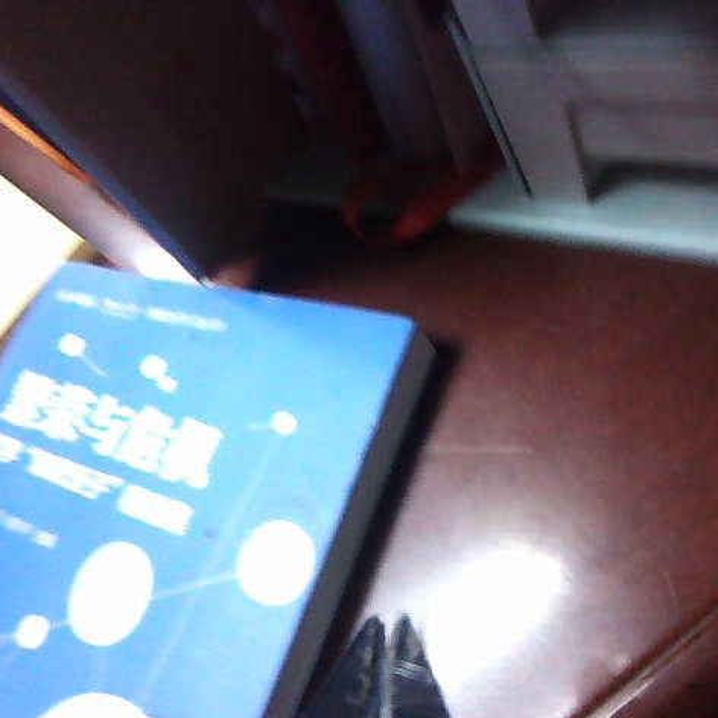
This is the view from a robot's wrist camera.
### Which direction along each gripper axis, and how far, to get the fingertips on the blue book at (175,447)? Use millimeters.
left by 77 mm, down by 52 mm, forward by 105 mm

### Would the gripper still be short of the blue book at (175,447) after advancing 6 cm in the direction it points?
yep

